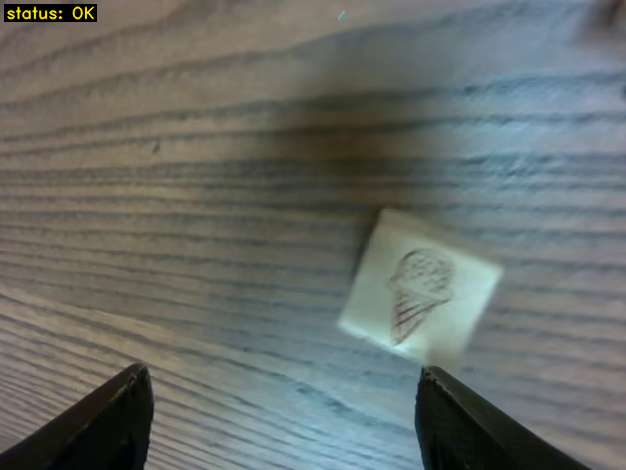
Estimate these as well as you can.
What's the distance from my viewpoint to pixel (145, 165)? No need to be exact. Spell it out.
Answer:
one hundred forty-four millimetres
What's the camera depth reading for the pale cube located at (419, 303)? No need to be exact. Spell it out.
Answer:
one hundred three millimetres
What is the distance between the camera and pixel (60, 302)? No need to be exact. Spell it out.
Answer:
one hundred sixty-two millimetres
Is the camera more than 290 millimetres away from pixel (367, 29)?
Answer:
no
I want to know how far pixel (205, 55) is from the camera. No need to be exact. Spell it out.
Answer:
one hundred thirty-three millimetres
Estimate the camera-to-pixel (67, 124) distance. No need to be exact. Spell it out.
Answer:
one hundred forty-seven millimetres
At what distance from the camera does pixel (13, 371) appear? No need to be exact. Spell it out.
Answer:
one hundred seventy-four millimetres
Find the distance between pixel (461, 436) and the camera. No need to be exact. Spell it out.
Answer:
seventy-four millimetres
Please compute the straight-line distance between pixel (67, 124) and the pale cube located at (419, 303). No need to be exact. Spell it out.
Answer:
one hundred thirty-six millimetres
